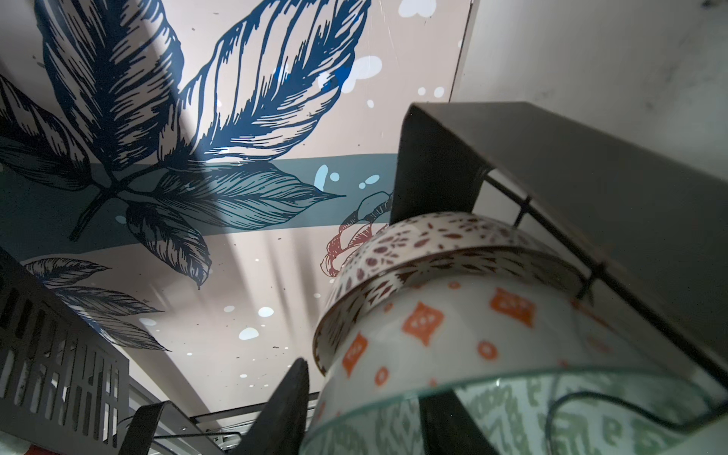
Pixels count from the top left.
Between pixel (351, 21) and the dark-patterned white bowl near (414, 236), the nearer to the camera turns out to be the dark-patterned white bowl near (414, 236).
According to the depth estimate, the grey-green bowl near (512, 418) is 0.123 m from the camera.
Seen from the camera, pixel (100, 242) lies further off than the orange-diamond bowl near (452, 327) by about 0.212 m.
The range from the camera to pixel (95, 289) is 0.307 m.
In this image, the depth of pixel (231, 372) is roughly 0.476 m.
